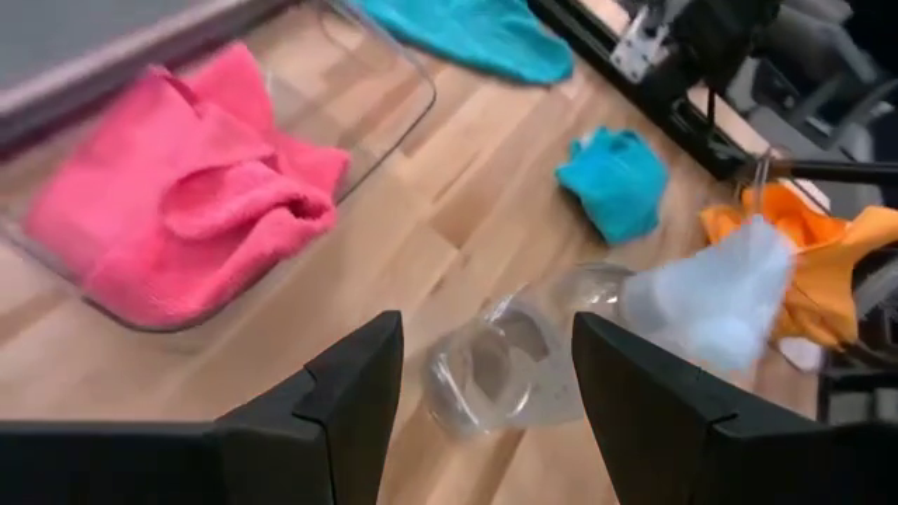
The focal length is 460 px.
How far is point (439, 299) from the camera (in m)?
0.390
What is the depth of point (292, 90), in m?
0.409
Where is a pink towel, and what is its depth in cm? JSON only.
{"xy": [188, 197], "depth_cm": 26.6}
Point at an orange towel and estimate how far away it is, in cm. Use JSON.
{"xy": [834, 240], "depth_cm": 45.3}
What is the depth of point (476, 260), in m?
0.419
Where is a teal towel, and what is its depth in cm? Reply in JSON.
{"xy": [612, 174], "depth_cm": 47.6}
